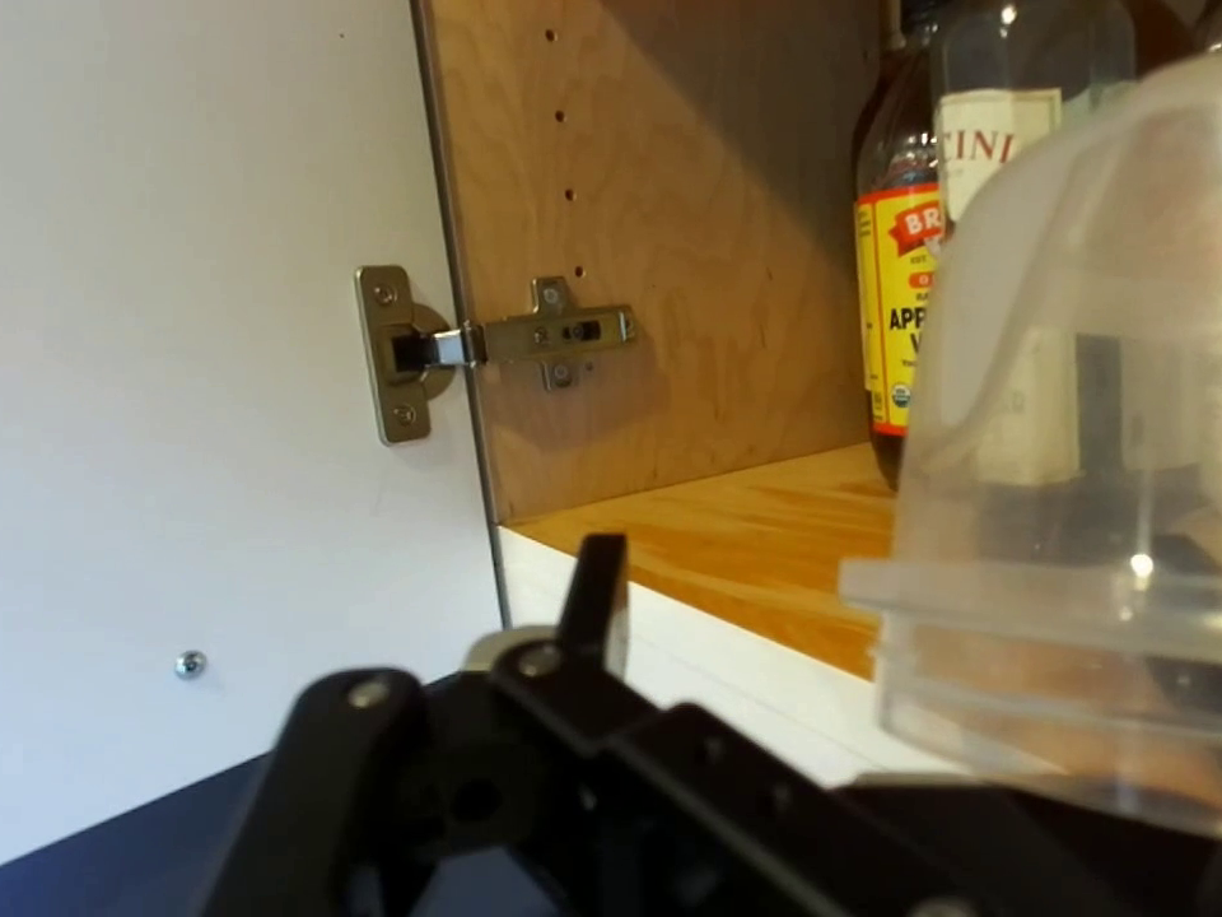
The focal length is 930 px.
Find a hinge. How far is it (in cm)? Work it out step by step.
Position in the image: (420, 348)
Edge pixels: (368, 357), (632, 317)
Span in the image = sqrt((632 - 368)^2 + (357 - 317)^2) = 267 px
True span: about 11.1 cm
Depth = focal length * true span / span in the image = 930 * 11.1 / 267 = 38.7 cm
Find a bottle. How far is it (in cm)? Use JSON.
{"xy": [895, 167], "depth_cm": 33.9}
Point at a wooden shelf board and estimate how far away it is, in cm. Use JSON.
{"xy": [742, 536], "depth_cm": 33.2}
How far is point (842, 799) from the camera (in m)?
0.09
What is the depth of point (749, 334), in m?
0.45
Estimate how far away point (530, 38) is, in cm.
37.8
